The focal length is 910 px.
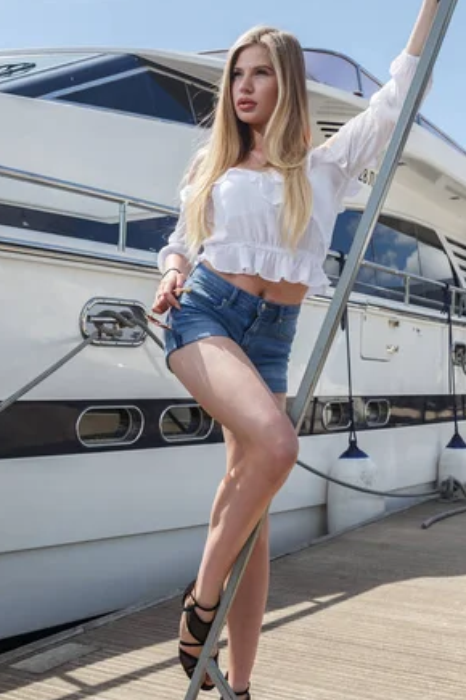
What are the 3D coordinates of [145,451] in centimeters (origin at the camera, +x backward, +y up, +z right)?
(-458, -50, -44)

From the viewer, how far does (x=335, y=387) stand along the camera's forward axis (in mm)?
6232

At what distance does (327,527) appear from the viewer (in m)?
6.35

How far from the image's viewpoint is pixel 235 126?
2.18m

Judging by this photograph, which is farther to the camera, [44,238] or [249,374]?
[44,238]

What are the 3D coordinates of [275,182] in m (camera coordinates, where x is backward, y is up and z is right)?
(-2.08, 0.38, 0.10)

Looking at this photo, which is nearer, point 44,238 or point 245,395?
point 245,395

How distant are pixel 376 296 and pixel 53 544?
3641 millimetres

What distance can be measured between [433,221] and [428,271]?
0.58 metres

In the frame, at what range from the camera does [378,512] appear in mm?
6501

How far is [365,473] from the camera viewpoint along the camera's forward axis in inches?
243

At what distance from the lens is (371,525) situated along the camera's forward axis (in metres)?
6.25

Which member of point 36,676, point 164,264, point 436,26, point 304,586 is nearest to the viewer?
point 436,26

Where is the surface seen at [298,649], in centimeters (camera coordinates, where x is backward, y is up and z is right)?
(-350, -114, 25)

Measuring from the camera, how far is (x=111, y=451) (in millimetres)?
4388

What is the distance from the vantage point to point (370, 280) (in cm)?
705

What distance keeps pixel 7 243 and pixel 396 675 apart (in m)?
2.33

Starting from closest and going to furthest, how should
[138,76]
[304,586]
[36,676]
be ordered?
[36,676] < [304,586] < [138,76]

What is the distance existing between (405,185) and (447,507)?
2883mm

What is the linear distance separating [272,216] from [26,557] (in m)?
2.50

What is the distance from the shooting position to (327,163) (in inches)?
85.1

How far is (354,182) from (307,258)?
0.96 ft

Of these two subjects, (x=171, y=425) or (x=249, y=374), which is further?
(x=171, y=425)
